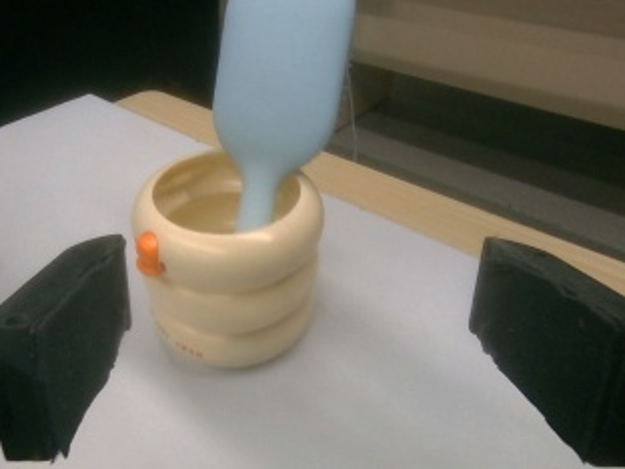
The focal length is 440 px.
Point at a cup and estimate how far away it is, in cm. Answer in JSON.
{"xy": [231, 279], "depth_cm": 20.7}
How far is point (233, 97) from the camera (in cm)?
22.6
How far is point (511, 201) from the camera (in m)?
1.57
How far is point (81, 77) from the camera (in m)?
1.38
